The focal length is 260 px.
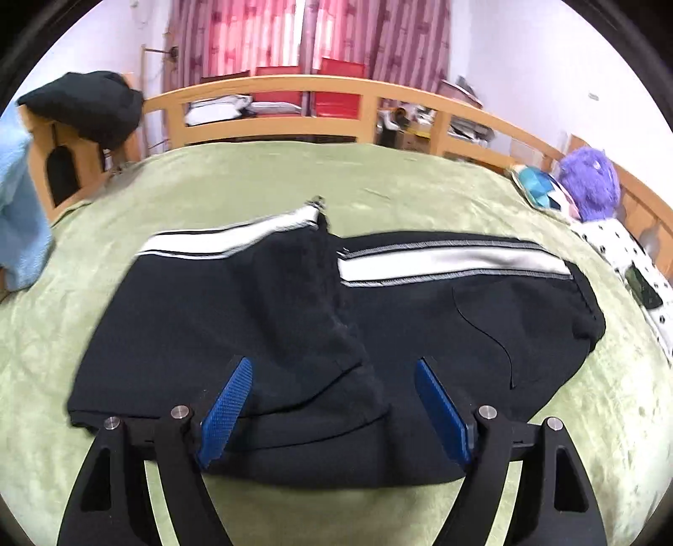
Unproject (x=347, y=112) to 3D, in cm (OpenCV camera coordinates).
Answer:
(10.0, -117.6, 139.9)

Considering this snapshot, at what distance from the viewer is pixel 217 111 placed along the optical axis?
125.8 cm

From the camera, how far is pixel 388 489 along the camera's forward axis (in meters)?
0.133

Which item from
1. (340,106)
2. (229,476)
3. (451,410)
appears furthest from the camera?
(340,106)

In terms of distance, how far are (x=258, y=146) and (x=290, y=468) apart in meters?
0.816

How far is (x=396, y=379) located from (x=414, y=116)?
5.771ft

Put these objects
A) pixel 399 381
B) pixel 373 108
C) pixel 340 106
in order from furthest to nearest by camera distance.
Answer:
1. pixel 340 106
2. pixel 373 108
3. pixel 399 381

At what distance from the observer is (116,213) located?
0.421 m

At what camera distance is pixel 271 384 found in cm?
18.0

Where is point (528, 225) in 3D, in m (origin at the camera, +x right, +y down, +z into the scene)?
(0.527, -0.181, 0.535)

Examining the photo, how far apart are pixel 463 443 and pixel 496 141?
2.175 metres

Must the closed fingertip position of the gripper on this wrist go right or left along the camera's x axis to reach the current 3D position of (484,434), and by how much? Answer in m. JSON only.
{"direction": "right", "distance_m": 0.047}

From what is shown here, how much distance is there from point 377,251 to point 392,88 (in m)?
0.734

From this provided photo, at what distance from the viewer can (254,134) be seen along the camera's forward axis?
2.398ft

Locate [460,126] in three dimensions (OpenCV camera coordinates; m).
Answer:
(0.979, -1.269, 1.498)

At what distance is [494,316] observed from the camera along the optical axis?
256mm

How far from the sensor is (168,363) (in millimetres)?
191

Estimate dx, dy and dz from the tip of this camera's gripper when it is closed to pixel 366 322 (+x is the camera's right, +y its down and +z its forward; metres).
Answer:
(0.033, -0.006, 0.112)

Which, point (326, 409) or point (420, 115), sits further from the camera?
point (420, 115)

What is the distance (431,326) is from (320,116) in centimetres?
152.6

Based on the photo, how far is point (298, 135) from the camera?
76.7 cm

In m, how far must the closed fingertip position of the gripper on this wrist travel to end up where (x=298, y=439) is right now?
0.070

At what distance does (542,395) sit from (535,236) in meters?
0.509

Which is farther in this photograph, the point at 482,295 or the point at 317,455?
the point at 482,295

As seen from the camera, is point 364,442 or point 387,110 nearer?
point 364,442

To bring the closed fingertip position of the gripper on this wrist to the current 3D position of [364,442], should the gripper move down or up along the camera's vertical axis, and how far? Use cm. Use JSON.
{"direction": "down", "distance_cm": 6.7}

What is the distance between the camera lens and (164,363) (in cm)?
19.0
